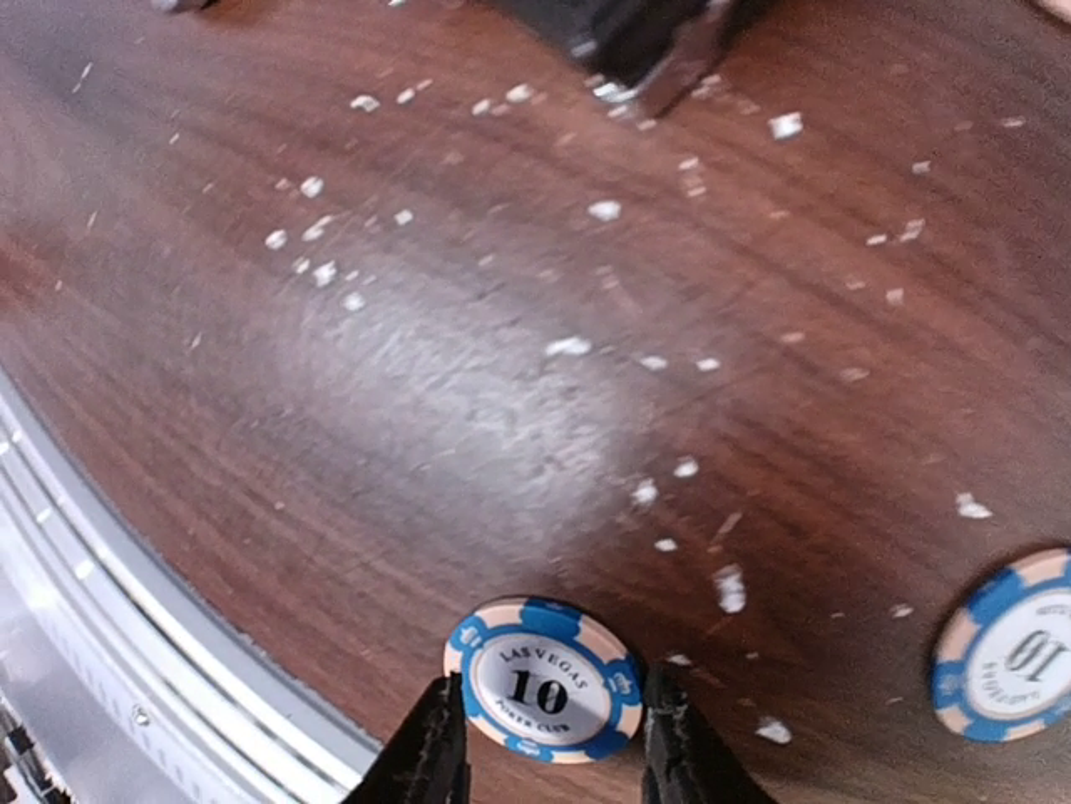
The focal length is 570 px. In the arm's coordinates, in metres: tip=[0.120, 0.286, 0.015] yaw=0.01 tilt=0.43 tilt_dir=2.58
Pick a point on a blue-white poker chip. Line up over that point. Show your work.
Blue-white poker chip: pixel (553, 687)
Where the gripper would land: (556, 697)
Offset right in the image ≈ -0.001 m
Offset up in the image ≈ 0.002 m
Image right, in the arm's axes = (cos(yaw), sin(yaw)) = (cos(0.01), sin(0.01)) = (1.000, 0.010)
Image up, in the arm's axes = (-sin(yaw), cos(yaw)) = (-0.010, 1.000)
Move = offset right × image right + offset up × image up = -0.001 × (1.000, 0.010) + 0.002 × (-0.010, 1.000) = (-0.001, 0.002) m
Target = tip + move = (0.120, 0.286) + (-0.001, 0.002) = (0.119, 0.288) m
Length of the move = √((-0.001)² + 0.002²) = 0.002 m
Lined up already (within 0.02 m)? 0.002 < 0.02, so yes
